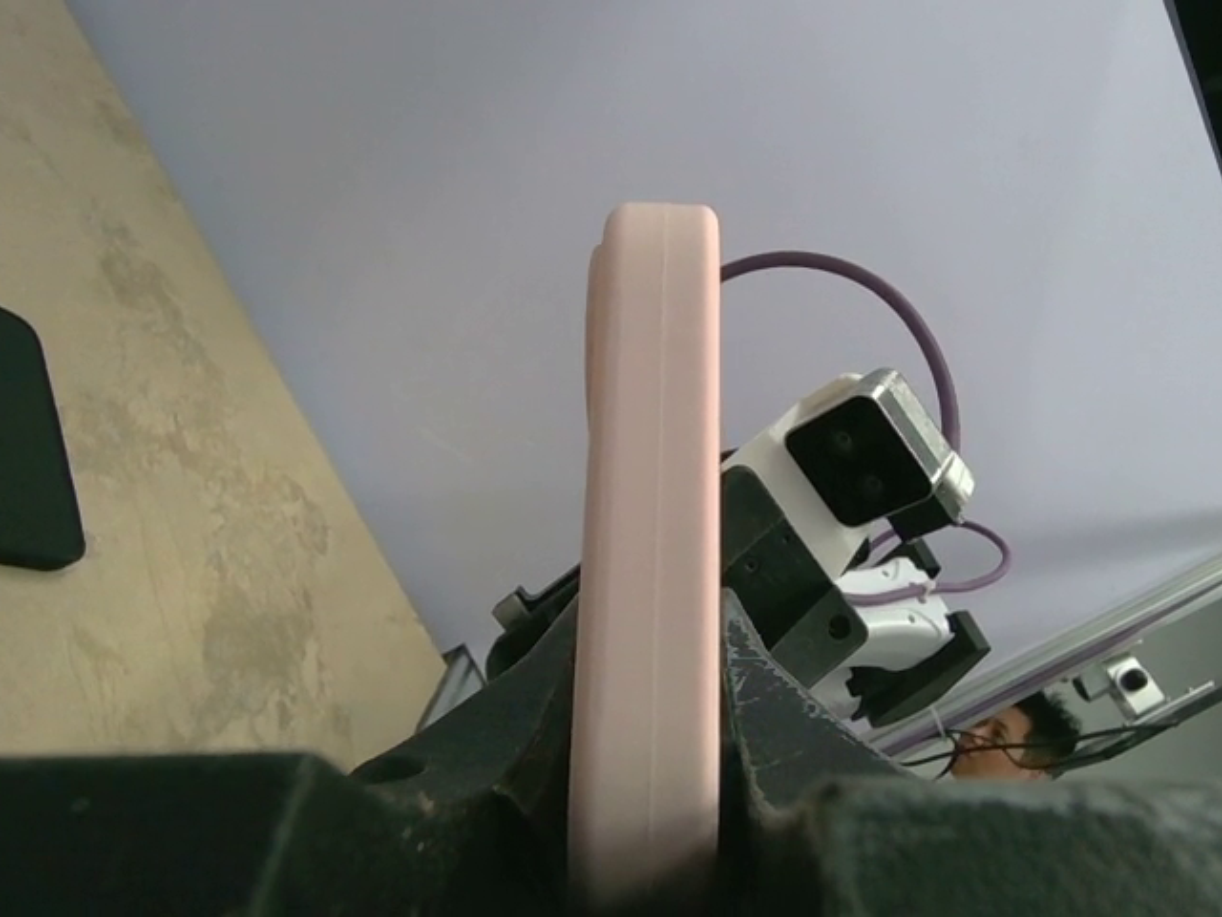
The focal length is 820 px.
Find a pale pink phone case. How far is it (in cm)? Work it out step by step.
Pixel: (644, 755)
Endpoints: (583, 554), (719, 557)
Span in the image = √((719 - 583)² + (557 - 554)²) = 136 px
Actual span ≈ 1.2 cm
Depth = focal length × actual span / span in the image = 820 × 1.2 / 136 = 7.2 cm
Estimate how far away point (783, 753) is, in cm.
7.7
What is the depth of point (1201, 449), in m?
0.874
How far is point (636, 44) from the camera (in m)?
0.760
